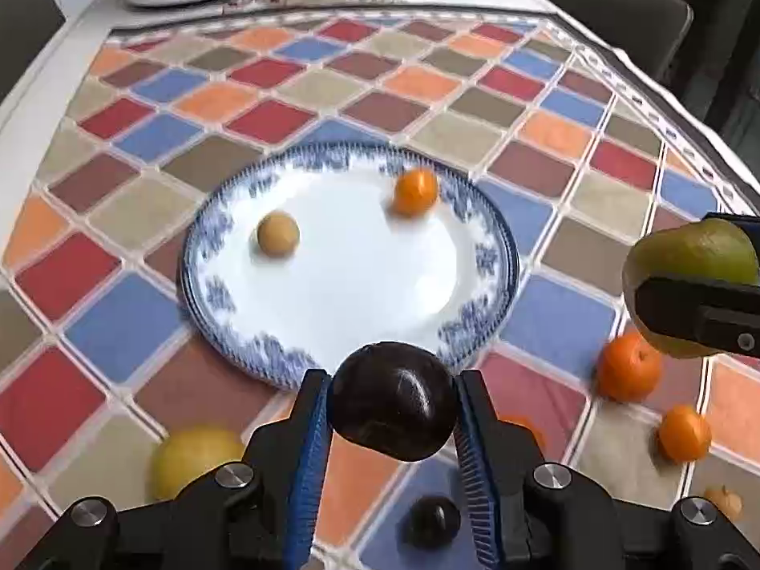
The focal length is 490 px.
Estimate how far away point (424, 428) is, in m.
0.105
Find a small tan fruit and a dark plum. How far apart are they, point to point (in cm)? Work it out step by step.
Small tan fruit: pixel (278, 234), depth: about 30.6 cm
Dark plum: pixel (394, 401), depth: about 10.4 cm
Difference in the image plane: about 8.6 cm
Depth difference = 30.6 - 10.4 = 20.2 cm
Straight-line distance = sqrt(difference in the image plane^2 + depth difference^2) = sqrt(8.6^2 + 20.2^2) = 22.0 cm
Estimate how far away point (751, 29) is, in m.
1.073
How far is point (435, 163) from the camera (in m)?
0.380
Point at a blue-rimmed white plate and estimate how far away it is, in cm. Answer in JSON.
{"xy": [230, 325], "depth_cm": 26.8}
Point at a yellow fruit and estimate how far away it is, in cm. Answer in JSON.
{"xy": [194, 461], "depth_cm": 18.1}
